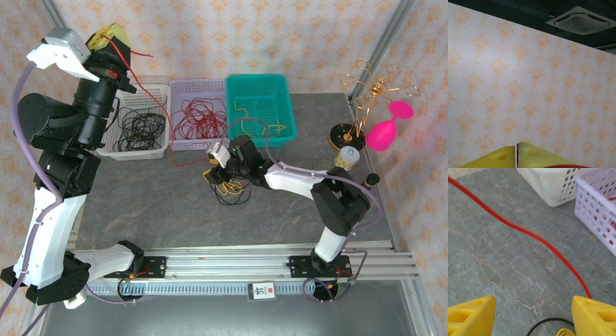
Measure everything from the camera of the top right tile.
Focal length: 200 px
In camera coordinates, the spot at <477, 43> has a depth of 0.60 meters.
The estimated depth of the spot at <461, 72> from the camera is 0.58 meters.
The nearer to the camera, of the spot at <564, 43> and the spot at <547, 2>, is the spot at <564, 43>.
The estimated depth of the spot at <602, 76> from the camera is 0.85 meters.
